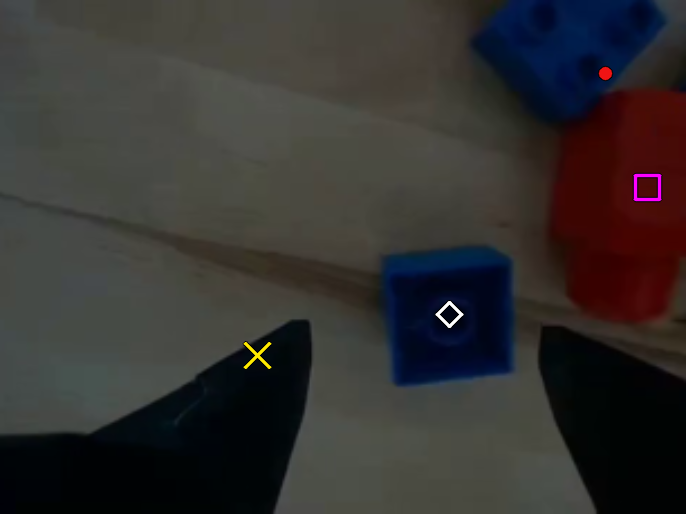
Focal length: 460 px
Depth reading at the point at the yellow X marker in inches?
About 3 in from the camera.

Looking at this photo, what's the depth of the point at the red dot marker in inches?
Close to 4 in.

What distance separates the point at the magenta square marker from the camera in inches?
The camera is 4 in from the point at the magenta square marker.

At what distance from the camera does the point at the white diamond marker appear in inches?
The camera is 5 in from the point at the white diamond marker.

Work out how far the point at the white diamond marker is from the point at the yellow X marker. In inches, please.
Around 2 in, point to point.

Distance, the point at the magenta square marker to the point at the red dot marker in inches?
They're about 1 in apart.

